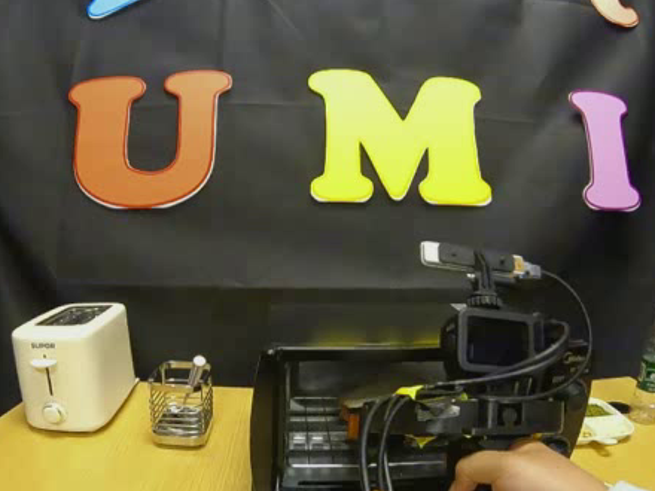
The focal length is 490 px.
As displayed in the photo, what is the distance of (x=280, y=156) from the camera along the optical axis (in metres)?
0.81

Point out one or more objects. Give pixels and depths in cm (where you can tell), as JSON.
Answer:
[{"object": "white toaster", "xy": [73, 365], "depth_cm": 49.2}, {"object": "small wire basket", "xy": [182, 403]}, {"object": "electric oven", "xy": [331, 426], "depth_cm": 50.2}]

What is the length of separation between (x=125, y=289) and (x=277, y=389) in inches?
19.71

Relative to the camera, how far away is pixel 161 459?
466mm

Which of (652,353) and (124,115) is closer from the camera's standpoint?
(652,353)

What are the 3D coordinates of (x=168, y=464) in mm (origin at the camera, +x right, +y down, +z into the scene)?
(-172, 276, 455)

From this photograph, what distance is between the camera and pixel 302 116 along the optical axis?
32.18 inches

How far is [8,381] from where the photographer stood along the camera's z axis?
29.73 inches

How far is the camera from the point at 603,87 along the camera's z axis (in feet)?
2.77

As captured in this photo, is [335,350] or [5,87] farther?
[5,87]

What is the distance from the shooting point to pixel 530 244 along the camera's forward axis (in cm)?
84.6

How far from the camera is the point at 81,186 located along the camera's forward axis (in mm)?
764

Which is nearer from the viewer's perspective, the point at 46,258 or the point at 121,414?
the point at 121,414

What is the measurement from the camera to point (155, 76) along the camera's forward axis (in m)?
0.79

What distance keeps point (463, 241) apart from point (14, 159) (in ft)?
2.77

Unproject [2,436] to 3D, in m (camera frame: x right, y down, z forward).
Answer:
(-0.406, 0.265, 0.449)

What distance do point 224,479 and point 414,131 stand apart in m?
0.71

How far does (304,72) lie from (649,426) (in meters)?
0.88
